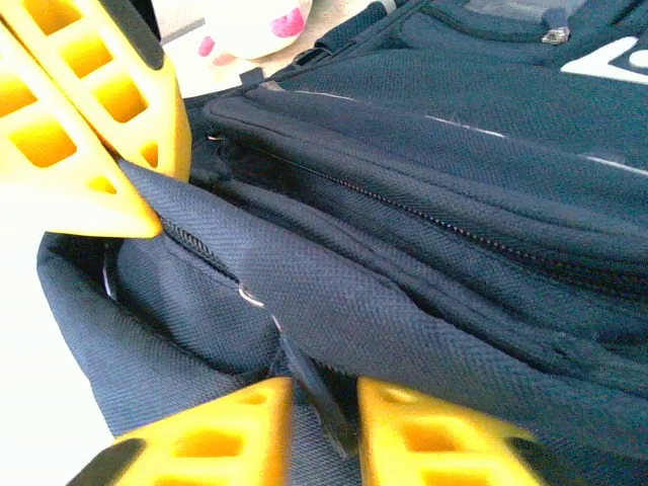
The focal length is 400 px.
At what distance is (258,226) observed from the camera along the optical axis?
0.087 m

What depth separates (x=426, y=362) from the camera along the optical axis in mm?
74

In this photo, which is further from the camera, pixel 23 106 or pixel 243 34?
pixel 243 34

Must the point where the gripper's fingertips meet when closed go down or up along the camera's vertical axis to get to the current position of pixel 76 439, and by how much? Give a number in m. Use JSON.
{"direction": "down", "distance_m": 0.077}

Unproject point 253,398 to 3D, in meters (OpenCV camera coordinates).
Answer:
(-0.014, 0.030, 0.079)

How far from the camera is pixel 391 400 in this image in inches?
3.12

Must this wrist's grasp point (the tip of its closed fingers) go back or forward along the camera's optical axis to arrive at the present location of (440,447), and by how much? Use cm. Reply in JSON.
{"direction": "back", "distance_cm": 2.2}

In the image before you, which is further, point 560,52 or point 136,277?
point 560,52

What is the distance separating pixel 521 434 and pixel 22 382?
0.313 metres

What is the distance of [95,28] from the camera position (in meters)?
0.093

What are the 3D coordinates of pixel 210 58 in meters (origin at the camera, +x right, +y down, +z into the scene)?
(-0.133, -0.220, 0.460)

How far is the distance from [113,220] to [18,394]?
0.797 ft

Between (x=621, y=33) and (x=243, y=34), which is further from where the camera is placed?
(x=243, y=34)

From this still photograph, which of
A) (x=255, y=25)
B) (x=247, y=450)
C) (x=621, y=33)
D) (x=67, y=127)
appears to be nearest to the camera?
(x=247, y=450)

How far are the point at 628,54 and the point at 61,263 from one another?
283 mm

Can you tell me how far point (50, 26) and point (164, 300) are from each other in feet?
0.246

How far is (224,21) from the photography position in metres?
0.404

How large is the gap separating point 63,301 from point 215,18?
379mm

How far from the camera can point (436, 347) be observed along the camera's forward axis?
0.073 metres

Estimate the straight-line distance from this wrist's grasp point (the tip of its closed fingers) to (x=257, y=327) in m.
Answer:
0.025

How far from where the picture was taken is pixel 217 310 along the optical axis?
0.353 feet

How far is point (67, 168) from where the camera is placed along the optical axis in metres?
0.090

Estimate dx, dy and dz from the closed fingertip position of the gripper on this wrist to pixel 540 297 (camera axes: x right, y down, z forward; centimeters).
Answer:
(5.3, -2.3, 0.6)

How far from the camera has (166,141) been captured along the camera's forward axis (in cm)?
10.0

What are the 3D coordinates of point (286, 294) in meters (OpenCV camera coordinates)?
(-0.008, 0.010, 0.081)

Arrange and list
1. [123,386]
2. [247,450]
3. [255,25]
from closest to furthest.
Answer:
[247,450] < [123,386] < [255,25]
